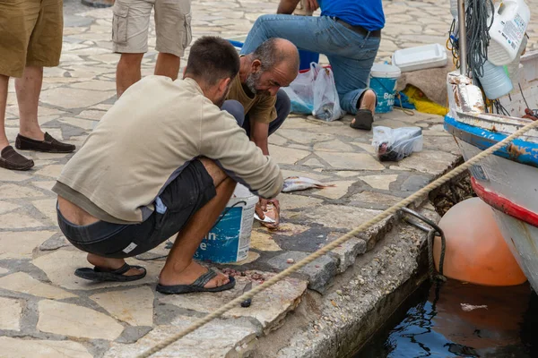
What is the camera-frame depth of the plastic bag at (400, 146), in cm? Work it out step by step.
Edges: (372, 143), (422, 143)
Physical size across the line of sight ≈ 38.6 cm
Apparent size = 422 - 372 = 50 px
Focal length ≈ 1310 px
Distance = focal length × physical size / apparent size = 1310 × 38.6 / 50 = 1011.3 cm
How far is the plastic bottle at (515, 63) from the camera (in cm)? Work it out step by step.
Edges: (525, 33), (511, 83)
Physical size across the line of sight ≈ 36.1 cm
Apparent size = √((525 - 511)² + (83 - 33)²) = 52 px
Distance = focal length × physical size / apparent size = 1310 × 36.1 / 52 = 909.4 cm
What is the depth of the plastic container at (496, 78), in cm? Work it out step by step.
Edges: (486, 60), (499, 98)
Physical size across the line of sight ≈ 26.1 cm
Apparent size = √((499 - 486)² + (98 - 60)²) = 40 px
Distance = focal length × physical size / apparent size = 1310 × 26.1 / 40 = 854.8 cm
